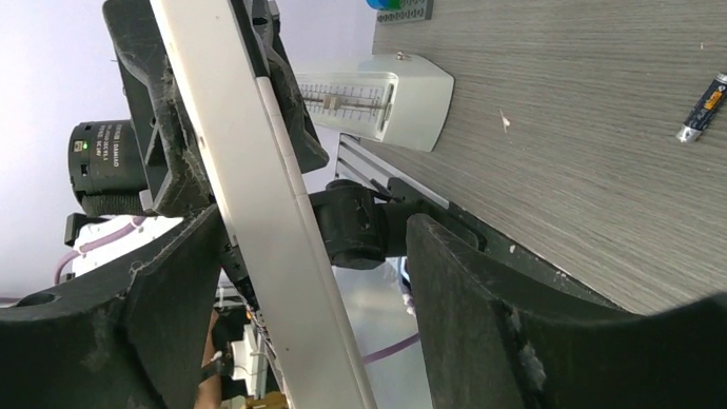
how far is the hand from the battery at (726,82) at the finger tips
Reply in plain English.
About 9.9in from the battery at (726,82).
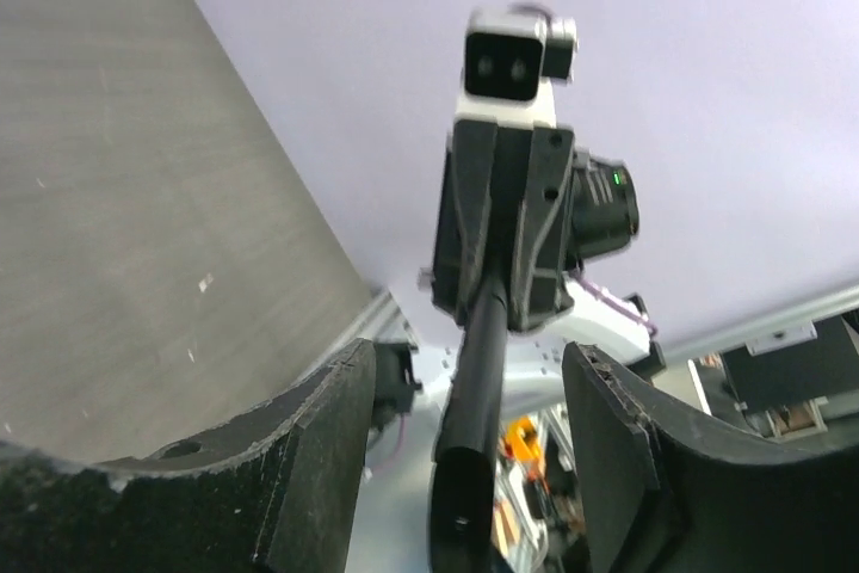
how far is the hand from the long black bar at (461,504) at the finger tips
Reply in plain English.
About 2.0in from the long black bar at (461,504).
